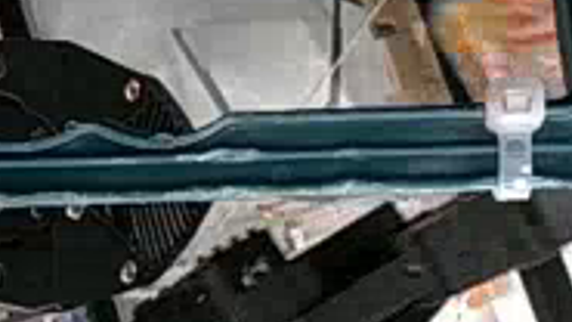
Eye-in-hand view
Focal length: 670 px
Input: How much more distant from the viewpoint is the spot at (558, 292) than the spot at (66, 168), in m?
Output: 0.43
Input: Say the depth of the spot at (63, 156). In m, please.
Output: 0.10
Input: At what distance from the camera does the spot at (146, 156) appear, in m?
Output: 0.10
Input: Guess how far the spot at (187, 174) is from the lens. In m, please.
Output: 0.10
